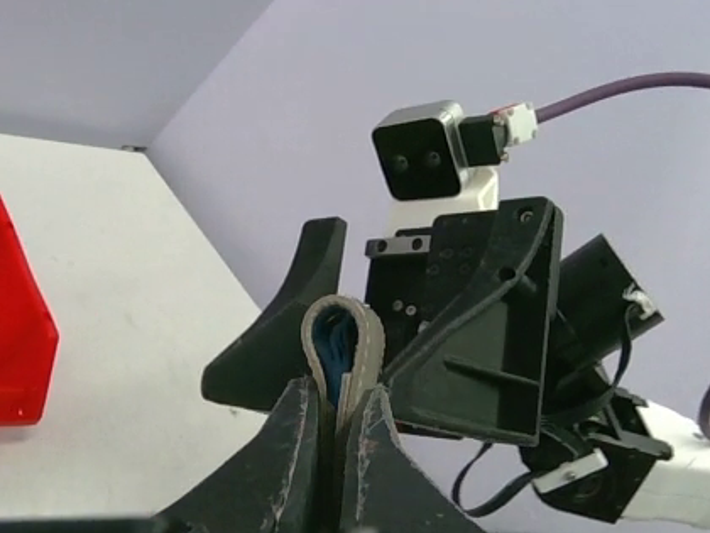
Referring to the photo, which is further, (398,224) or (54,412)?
(54,412)

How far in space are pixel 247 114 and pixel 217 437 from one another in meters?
0.45

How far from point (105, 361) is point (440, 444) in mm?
438

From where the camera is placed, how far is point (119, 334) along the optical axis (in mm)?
641

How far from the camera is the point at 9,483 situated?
0.45m

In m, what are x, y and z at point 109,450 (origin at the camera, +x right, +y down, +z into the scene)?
(-0.202, 0.151, 0.535)

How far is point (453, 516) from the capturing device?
0.08 m

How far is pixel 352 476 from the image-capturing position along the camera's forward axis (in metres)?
0.09

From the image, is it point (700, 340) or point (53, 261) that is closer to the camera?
point (53, 261)

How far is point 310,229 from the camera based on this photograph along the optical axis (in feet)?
1.11

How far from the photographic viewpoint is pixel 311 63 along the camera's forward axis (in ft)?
2.85

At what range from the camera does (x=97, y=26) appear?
709 mm

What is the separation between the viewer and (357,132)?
854mm

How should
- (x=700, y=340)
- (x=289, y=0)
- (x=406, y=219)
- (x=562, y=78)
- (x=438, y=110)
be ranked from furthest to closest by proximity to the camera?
(x=289, y=0) > (x=562, y=78) > (x=700, y=340) > (x=406, y=219) > (x=438, y=110)

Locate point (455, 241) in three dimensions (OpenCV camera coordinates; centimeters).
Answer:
(4.5, -1.1, 30.1)

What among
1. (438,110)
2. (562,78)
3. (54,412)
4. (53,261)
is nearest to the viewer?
(438,110)

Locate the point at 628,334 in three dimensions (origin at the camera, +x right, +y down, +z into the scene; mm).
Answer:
(137, 34, 330)

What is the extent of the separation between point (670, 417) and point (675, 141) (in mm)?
414

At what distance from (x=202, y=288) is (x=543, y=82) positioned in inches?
18.21

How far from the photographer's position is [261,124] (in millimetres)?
901

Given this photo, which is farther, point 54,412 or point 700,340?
point 700,340

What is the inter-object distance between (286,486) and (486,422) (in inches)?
6.69

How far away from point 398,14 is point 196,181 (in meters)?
0.35
